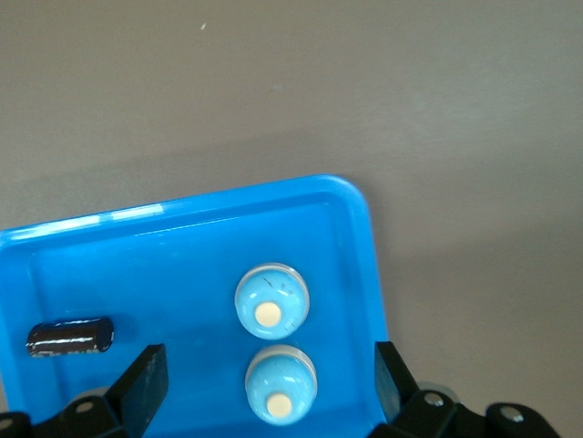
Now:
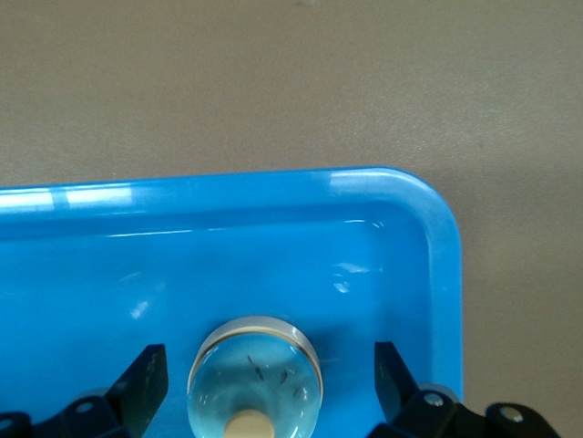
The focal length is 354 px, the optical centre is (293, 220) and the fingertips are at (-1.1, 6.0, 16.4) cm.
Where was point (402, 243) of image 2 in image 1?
[342, 216]
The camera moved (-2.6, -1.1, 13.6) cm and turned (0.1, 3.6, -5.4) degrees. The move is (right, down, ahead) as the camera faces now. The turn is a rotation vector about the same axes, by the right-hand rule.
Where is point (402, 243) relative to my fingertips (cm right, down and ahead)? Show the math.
Same point in image 1: (342, 216)
Lens distortion: small
Corrected for the turn = (342, 216) rotated by (-0.1, -3.6, 5.4) degrees = (320, 220)
Parallax in x = 320 - 402 = -82 px
Pixels from centre = 320 - 293 = 27 px
Depth = (focal length · move right - pixels from centre · move ahead) / parallax = (354 · (-2.6) - 27 · 13.6) / (-82) = (-920.4 - 367.2) / (-82) = -1287.6 / (-82) = 15.7 cm
Right of the camera = (x - centre x) · depth / focal length = (402 - 293) · 15.7 / 354 = 4.8 cm
Down from the camera = (y - centre y) · depth / focal length = (243 - 220) · 15.7 / 354 = 1.0 cm
Offset = (right, down, depth) - fingertips = (4.8, 1.0, 15.7) - (-1.1, 6.0, 16.4) = (5.9, -5.0, -0.7) cm
Between the fingers? no
